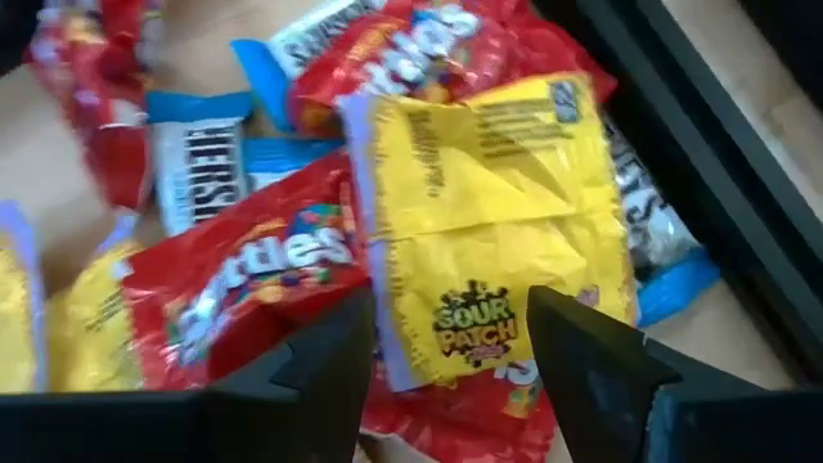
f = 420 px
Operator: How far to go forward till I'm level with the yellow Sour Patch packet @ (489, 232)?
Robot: 1.3 cm
